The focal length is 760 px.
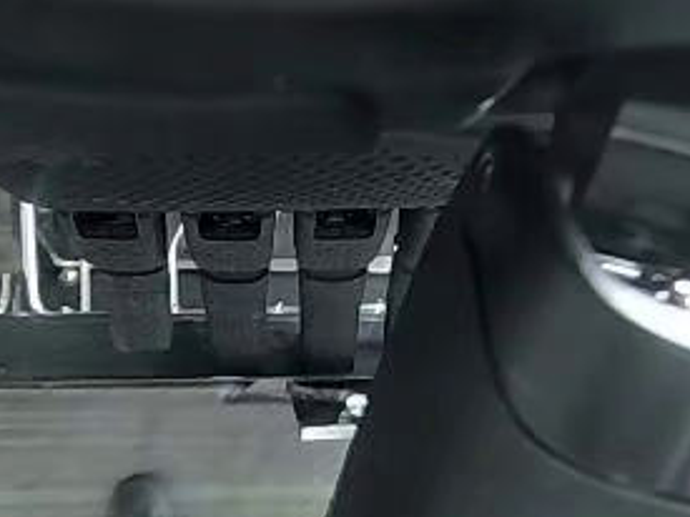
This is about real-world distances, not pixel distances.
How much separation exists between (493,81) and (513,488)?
3.0 centimetres

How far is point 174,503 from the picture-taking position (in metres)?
0.67

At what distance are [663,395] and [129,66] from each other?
45 millimetres

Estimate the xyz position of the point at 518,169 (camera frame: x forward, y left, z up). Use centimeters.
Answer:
(5.9, -1.3, 0.7)

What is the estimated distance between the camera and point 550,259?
0.180ft

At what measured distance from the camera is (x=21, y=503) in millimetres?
654

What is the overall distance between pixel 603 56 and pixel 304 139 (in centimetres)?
2.5

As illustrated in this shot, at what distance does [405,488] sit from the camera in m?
0.06

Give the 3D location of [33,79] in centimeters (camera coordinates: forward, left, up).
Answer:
(5.8, 2.4, 1.4)

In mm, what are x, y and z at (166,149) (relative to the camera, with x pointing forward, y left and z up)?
(71, 17, 10)

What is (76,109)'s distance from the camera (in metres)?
0.06

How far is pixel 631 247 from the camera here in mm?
56

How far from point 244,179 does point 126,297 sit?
88 mm

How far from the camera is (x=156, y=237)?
14.5 cm

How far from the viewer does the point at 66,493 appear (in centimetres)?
66.4

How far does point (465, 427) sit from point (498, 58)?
0.03 metres

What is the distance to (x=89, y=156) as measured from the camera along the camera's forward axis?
0.07 metres
